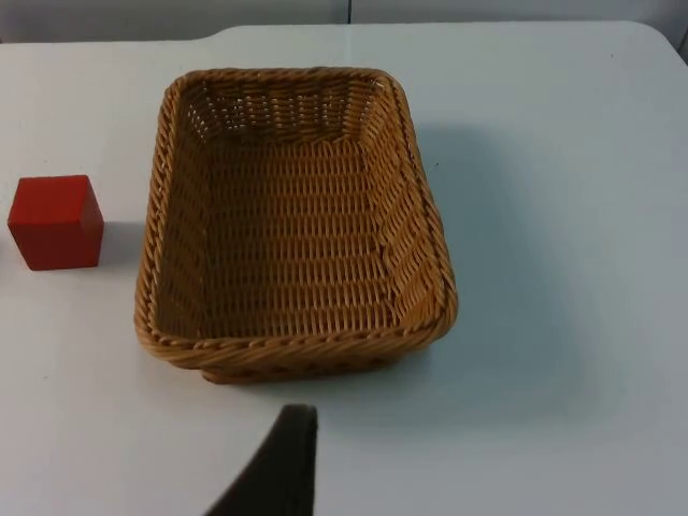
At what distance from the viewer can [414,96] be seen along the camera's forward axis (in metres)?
0.660

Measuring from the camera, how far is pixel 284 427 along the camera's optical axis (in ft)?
0.341

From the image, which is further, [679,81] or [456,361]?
[679,81]

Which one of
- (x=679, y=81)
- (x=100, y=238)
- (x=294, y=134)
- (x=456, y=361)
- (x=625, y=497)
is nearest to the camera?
(x=625, y=497)

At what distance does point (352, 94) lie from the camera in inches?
22.42

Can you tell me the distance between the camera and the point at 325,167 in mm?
580

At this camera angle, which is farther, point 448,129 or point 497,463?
point 448,129

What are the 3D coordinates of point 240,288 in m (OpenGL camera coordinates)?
(-0.077, -0.009, -0.489)

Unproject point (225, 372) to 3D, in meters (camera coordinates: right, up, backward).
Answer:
(-0.077, -0.062, -0.427)

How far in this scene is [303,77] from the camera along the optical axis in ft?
1.824

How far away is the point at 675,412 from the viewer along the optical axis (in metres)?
0.438

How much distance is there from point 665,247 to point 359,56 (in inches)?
14.38

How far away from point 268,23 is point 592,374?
0.561 metres

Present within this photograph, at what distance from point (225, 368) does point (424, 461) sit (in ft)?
0.450

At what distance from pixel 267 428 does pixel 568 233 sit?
29.5 cm

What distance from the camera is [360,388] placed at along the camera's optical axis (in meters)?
0.441

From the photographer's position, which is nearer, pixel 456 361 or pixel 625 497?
pixel 625 497

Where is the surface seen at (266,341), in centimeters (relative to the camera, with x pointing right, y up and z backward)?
(-4.6, -3.8, -38.7)

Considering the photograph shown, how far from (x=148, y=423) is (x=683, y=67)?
65.0 centimetres

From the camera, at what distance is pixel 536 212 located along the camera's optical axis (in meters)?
0.557

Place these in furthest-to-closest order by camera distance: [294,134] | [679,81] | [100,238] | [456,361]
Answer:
[679,81] → [294,134] → [100,238] → [456,361]

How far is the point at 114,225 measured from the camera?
53.3 cm

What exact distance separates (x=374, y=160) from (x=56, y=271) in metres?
0.272
